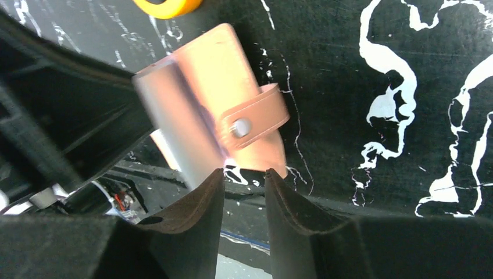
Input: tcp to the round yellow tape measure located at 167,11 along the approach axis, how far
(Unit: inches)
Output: 2.9 in.
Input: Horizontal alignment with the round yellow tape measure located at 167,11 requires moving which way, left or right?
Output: Left.
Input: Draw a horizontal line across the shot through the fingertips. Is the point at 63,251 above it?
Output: No.
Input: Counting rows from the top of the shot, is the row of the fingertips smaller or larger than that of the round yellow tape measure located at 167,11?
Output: Larger.
